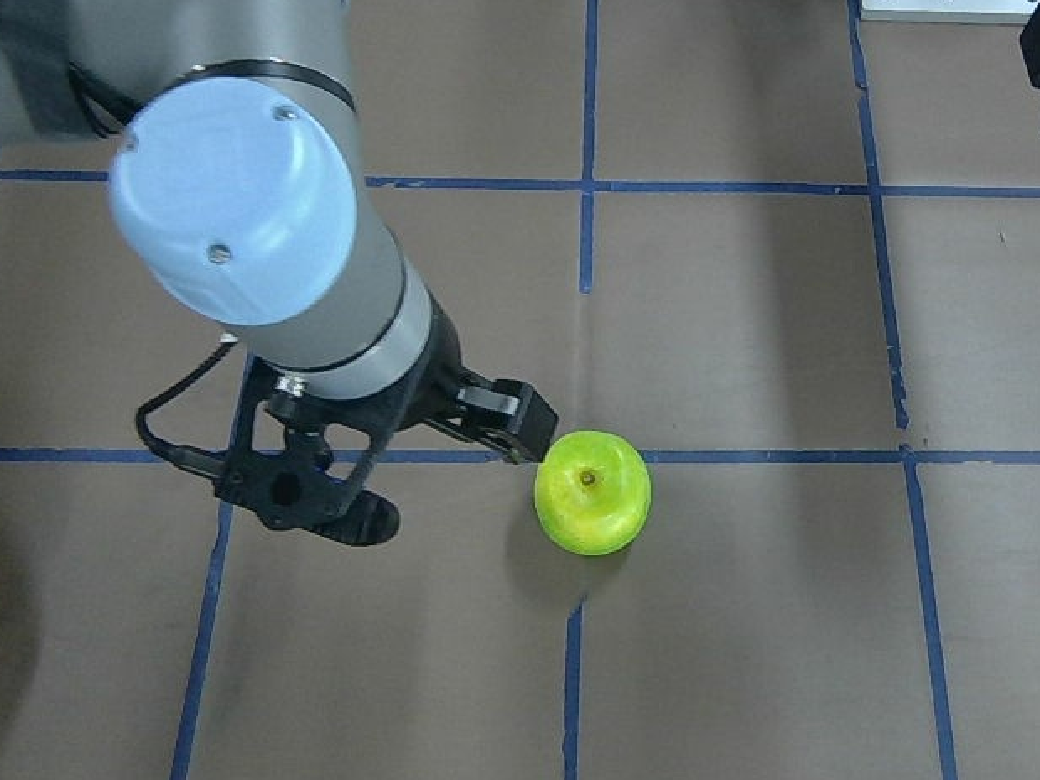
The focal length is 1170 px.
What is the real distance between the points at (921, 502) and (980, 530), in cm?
4.5
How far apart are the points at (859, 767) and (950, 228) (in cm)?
42.9
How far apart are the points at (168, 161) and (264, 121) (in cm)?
3.5
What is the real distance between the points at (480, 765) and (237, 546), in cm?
22.8
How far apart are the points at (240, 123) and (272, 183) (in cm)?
2.8
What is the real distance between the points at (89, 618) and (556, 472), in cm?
32.6
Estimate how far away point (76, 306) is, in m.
0.90
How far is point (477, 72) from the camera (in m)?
1.03
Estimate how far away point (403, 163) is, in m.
0.98
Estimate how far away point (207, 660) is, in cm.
76.7
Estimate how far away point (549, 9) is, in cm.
105.9
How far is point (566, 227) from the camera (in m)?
0.95
